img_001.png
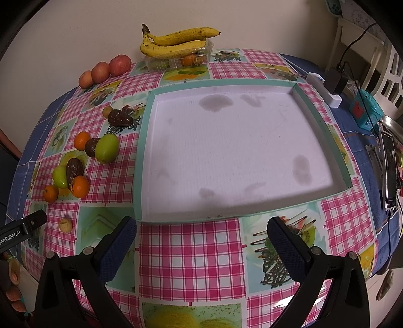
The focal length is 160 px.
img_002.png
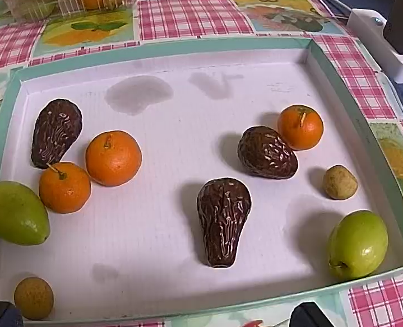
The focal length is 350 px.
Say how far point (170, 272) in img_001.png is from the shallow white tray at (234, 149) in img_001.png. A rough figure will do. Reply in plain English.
Taking depth into account, point (170, 272) in img_001.png and the shallow white tray at (234, 149) in img_001.png are 18 centimeters apart.

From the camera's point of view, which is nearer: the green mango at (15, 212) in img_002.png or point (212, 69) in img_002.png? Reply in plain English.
For the green mango at (15, 212) in img_002.png versus point (212, 69) in img_002.png, closer to the camera is the green mango at (15, 212) in img_002.png.

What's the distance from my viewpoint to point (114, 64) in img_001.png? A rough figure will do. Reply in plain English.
The scene depth at point (114, 64) in img_001.png is 34 centimeters.

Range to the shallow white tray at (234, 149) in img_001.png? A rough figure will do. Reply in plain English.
The shallow white tray at (234, 149) in img_001.png lies at roughly 21 centimeters from the camera.

